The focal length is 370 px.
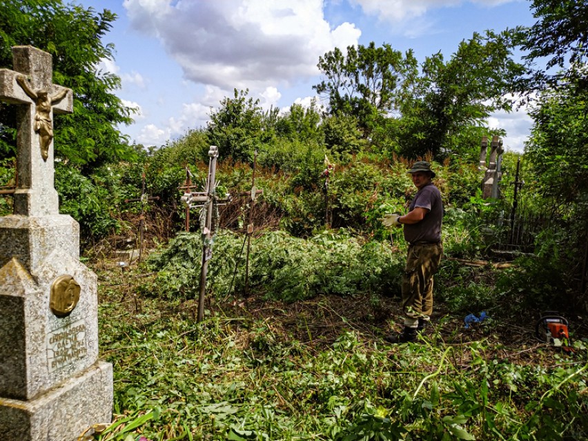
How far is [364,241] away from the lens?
8.16 meters

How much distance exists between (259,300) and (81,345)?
2.67 meters

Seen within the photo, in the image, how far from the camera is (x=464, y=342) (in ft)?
12.4

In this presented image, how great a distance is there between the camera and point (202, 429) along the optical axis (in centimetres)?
254

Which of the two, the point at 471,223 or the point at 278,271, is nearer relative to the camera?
the point at 278,271

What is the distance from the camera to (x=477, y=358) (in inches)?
116

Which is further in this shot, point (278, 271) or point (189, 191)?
point (189, 191)

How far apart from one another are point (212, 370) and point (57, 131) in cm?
562

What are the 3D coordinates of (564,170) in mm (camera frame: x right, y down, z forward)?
(3372, -620, 4664)

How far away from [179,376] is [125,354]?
71cm

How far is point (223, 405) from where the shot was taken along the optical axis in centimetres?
279

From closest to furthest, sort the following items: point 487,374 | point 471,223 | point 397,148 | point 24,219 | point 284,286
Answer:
point 24,219 → point 487,374 → point 284,286 → point 471,223 → point 397,148

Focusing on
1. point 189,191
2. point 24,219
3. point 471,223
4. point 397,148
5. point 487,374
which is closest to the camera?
point 24,219

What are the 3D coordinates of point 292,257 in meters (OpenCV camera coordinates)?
(-0.03, 0.59, 5.94)

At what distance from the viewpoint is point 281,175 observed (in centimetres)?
1218

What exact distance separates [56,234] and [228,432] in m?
1.73

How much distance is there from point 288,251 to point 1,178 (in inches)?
180

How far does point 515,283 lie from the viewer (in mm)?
4590

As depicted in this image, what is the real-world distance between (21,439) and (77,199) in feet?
16.3

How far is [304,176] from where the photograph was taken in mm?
10523

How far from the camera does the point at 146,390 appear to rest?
2914 millimetres

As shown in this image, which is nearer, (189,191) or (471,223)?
(189,191)

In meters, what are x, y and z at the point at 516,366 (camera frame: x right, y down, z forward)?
(1.84, 1.20, 3.08)
